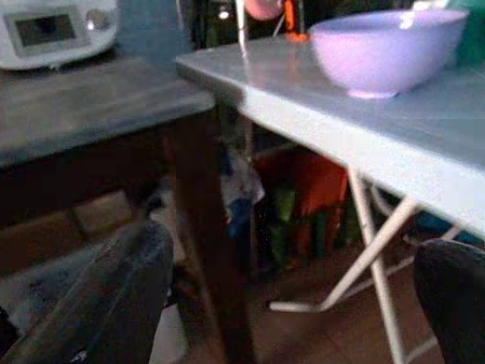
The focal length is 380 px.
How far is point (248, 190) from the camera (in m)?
0.850
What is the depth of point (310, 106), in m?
0.370
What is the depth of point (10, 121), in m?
0.441
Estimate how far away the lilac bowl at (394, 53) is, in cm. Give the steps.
Actual size ≈ 12.3 cm
Edge pixels: (318, 61), (456, 47)
Apparent size = √((456 - 318)² + (61 - 47)²) = 139 px
Distance from the camera = focal length × actual size / apparent size = 380 × 12.3 / 139 = 33.6 cm
